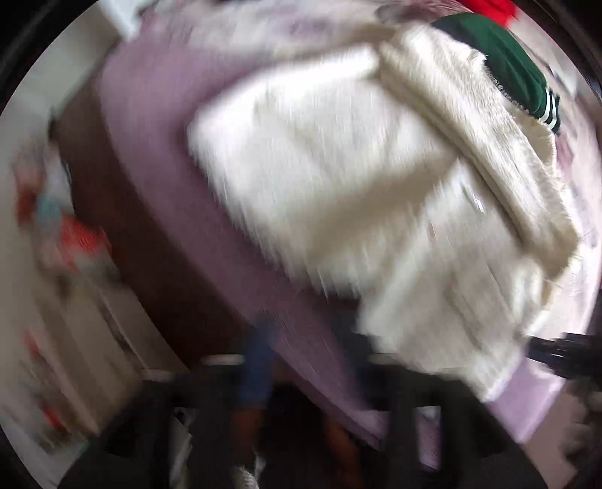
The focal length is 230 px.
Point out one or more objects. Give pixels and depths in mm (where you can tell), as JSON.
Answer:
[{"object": "green garment", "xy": [507, 63]}, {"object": "fluffy cream jacket", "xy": [338, 180], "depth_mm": 209}, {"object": "purple bed blanket", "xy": [158, 124], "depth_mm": 246}]

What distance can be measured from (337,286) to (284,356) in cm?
9.7

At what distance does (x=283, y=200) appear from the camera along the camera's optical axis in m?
0.204

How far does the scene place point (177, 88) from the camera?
0.250m

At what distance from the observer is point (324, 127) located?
20.9 cm

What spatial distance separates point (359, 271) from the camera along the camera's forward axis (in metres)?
0.189

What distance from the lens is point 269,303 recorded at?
0.225 m

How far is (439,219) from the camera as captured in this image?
199mm

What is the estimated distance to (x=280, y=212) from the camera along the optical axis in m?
0.204

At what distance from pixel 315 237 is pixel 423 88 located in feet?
0.842

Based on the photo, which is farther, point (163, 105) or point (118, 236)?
point (118, 236)

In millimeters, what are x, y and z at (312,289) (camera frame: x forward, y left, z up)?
(223, -10, -32)

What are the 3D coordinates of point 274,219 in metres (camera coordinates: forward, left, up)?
(0.203, 0.024, 0.034)

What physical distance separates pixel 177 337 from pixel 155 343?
0.300 feet

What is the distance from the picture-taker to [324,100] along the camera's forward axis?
0.691 ft

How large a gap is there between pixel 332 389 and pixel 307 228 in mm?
173

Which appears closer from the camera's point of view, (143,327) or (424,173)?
(424,173)
